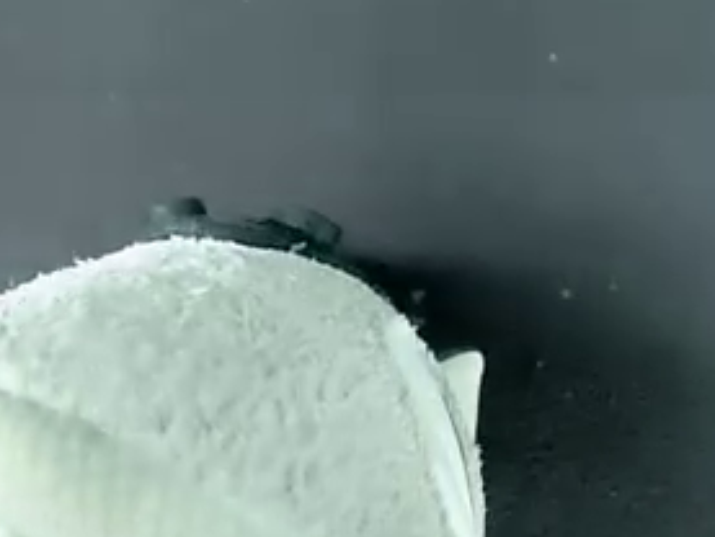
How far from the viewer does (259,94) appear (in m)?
0.140

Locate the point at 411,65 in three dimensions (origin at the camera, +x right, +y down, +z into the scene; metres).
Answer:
(0.016, -0.054, 0.139)

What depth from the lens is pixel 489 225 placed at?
13.6 cm

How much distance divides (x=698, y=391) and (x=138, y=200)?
6.51 inches

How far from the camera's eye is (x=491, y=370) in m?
0.134

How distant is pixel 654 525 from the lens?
13.0 centimetres

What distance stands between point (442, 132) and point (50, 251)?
113 millimetres

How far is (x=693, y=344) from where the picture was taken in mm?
133

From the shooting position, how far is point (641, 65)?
13.9 centimetres

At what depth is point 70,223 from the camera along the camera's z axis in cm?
13.8

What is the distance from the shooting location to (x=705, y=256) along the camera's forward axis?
0.442ft

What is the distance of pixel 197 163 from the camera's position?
0.454 feet

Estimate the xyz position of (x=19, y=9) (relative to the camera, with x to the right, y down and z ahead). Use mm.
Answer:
(-108, -92, 144)

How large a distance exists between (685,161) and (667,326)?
0.156ft

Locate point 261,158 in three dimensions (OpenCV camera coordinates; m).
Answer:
(-0.024, -0.029, 0.138)

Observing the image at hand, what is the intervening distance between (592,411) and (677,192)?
6.6cm

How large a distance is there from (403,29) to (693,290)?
0.107 m

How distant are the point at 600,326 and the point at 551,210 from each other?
0.107 feet
